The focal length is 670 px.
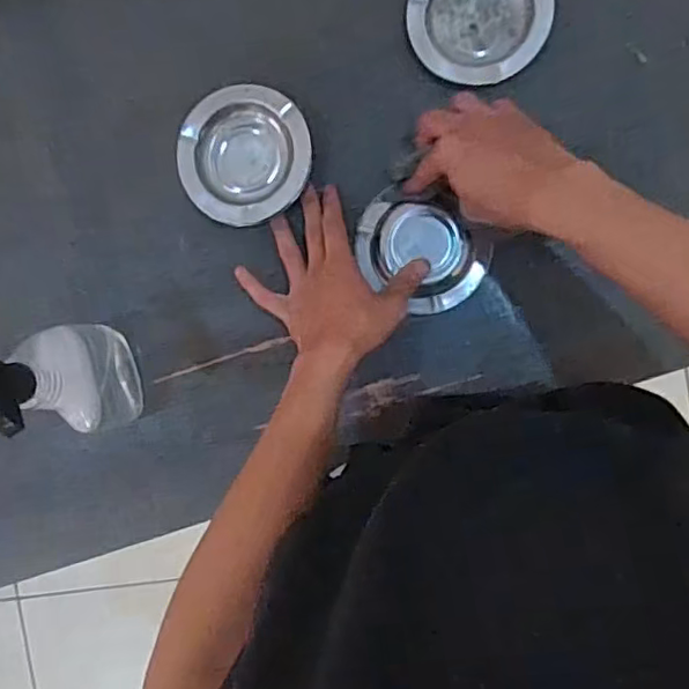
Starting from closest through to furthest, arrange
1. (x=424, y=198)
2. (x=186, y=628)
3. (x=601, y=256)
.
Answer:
(x=186, y=628)
(x=601, y=256)
(x=424, y=198)

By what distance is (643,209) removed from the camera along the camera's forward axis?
0.444 meters

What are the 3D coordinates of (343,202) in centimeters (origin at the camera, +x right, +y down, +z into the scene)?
(-0.3, -12.7, 61.8)

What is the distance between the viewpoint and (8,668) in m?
1.642

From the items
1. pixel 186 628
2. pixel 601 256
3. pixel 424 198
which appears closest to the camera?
pixel 186 628

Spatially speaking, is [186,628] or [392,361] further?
[392,361]

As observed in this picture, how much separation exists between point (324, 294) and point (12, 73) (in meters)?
0.381

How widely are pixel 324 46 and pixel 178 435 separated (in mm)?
388

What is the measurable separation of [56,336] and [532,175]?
15.25 inches

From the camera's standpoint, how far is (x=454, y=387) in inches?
23.92

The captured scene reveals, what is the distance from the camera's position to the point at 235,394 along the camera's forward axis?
64.6 centimetres

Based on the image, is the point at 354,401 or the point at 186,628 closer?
the point at 186,628

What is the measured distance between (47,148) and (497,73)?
0.420 metres

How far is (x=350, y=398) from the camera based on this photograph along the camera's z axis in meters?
0.617

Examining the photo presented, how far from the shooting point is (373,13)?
615mm

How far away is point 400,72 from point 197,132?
18.6cm

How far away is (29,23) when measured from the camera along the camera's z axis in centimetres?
63.2

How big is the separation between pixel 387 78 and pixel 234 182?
163 mm

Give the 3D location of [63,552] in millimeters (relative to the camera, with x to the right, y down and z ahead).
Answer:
(-281, 207, 634)

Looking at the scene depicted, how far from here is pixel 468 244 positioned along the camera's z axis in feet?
1.963

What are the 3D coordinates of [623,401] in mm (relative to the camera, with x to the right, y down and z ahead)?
(179, 38, 445)

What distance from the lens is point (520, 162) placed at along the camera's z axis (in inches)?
19.77

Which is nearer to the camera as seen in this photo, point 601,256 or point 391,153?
point 601,256
